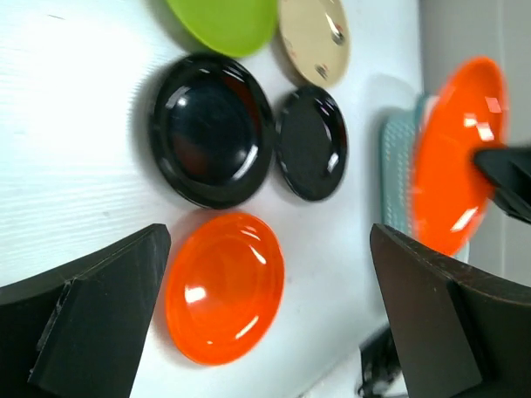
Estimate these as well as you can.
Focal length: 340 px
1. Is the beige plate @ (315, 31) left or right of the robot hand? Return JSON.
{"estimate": "right"}
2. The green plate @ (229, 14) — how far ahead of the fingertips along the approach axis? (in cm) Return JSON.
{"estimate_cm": 28.1}
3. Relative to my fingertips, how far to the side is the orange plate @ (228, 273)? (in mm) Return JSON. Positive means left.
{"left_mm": 49}
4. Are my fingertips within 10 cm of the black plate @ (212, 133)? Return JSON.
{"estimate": false}
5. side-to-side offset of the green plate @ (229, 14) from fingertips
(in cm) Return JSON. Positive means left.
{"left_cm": 4.6}
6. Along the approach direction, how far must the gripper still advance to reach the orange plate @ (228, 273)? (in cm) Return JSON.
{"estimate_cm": 7.7}
